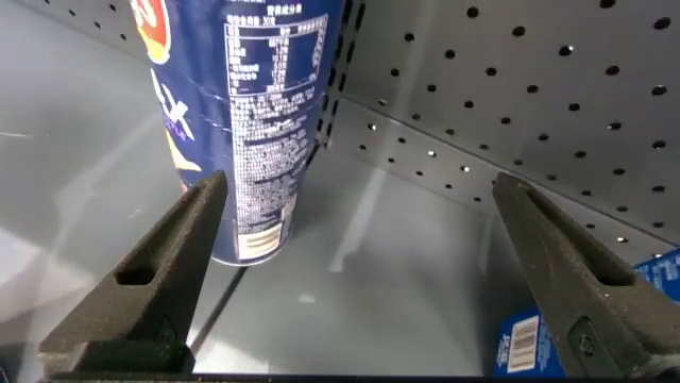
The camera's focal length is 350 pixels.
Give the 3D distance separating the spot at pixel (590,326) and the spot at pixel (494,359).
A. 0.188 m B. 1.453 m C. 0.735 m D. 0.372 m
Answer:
A
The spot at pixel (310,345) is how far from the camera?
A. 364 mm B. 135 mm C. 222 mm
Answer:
C
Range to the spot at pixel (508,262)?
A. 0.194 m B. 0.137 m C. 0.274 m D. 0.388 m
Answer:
C
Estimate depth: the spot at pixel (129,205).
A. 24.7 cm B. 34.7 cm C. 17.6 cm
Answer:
A
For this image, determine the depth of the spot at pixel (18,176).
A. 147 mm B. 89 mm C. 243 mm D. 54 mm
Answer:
C
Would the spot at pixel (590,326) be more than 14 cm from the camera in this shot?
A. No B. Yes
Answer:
A
